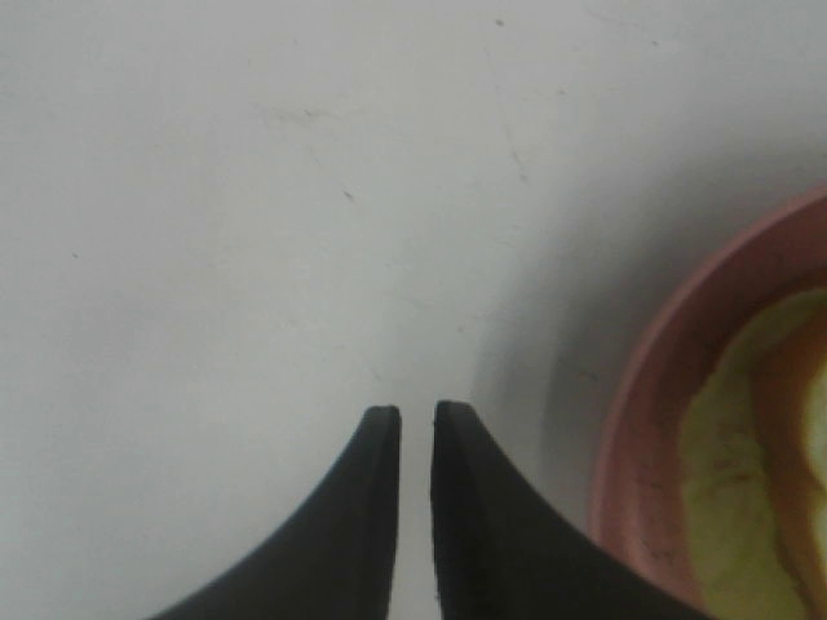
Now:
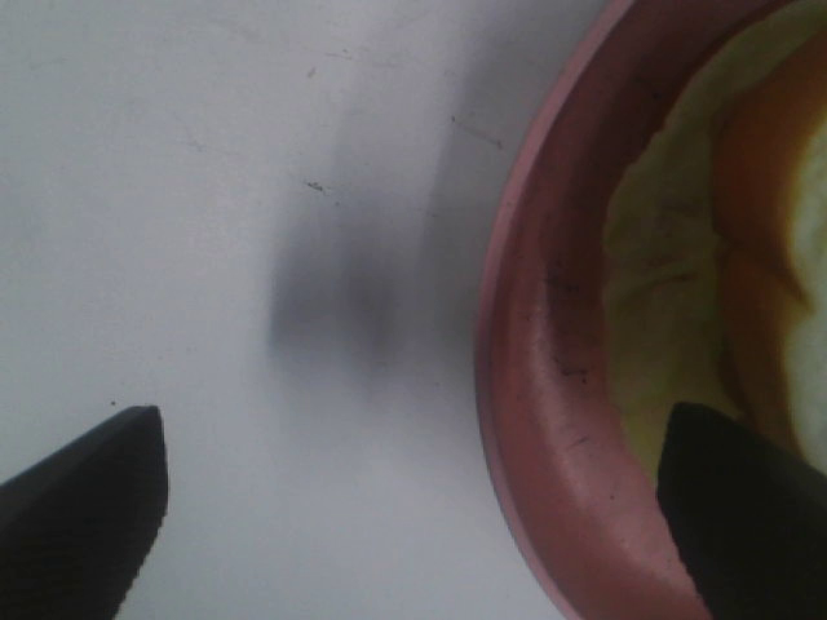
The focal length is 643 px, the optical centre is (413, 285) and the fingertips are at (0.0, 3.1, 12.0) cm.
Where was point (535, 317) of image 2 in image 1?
[630, 507]
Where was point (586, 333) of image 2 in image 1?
[669, 522]
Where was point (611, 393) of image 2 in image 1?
[693, 570]
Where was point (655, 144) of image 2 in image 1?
[710, 381]
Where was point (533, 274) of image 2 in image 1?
[627, 475]
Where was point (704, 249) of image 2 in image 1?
[753, 457]
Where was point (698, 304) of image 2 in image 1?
[753, 498]
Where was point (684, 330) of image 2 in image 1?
[744, 517]
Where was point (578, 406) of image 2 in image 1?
[666, 582]
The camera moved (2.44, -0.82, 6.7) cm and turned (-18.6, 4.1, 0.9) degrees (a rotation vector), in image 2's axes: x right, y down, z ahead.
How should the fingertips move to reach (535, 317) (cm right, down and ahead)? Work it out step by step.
Same point in image 1: (630, 507)
Lens distortion: small, but the parallax is too slight for a reliable depth
Depth ≈ 15.4 cm
Right of the camera = (x − centre x) × depth ÷ focal length = (535 − 413) × 15.4 ÷ 643 = 2.9 cm
Down from the camera = (y − centre y) × depth ÷ focal length = (317 − 285) × 15.4 ÷ 643 = 0.8 cm
From the fingertips = (right, down, depth) − fingertips = (2.9, 0.8, 15.4) − (0.0, 3.1, 12.0) = (2.9, -2.3, 3.4) cm
Between the fingers? no
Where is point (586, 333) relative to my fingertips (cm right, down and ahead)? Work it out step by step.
Same point in image 1: (669, 522)
Lens distortion: small, but the parallax is too slight for a reliable depth
Depth ≈ 15.8 cm
Right of the camera = (x − centre x) × depth ÷ focal length = (586 − 413) × 15.8 ÷ 643 = 4.3 cm
Down from the camera = (y − centre y) × depth ÷ focal length = (333 − 285) × 15.8 ÷ 643 = 1.2 cm
From the fingertips = (right, down, depth) − fingertips = (4.3, 1.2, 15.8) − (0.0, 3.1, 12.0) = (4.3, -1.9, 3.8) cm
Between the fingers? no
